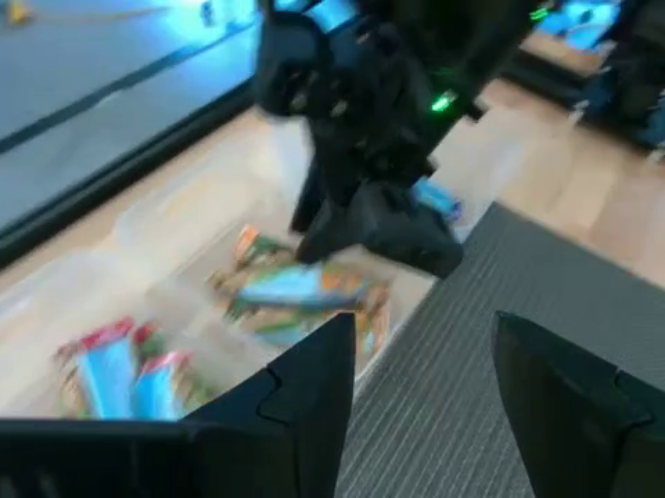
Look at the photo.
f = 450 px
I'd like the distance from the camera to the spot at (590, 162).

Approximately 505 mm.

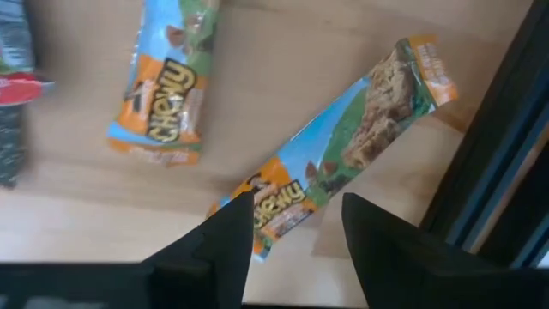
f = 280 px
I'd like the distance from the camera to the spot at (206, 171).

Approximately 145 mm.

